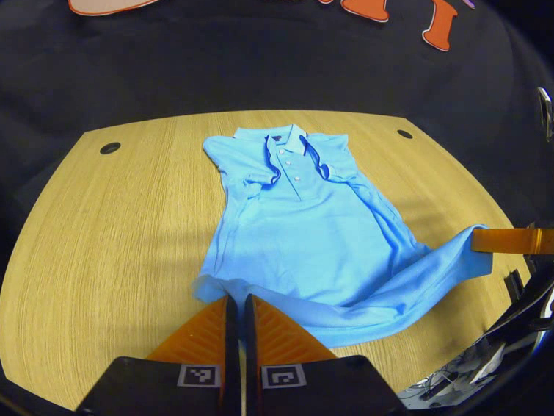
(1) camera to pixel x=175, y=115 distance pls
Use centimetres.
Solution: 56.1 cm
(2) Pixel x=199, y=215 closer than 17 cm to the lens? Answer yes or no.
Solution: no
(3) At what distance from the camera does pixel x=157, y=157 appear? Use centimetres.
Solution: 44.6 cm
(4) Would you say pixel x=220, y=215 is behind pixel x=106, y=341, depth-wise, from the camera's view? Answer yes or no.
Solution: yes
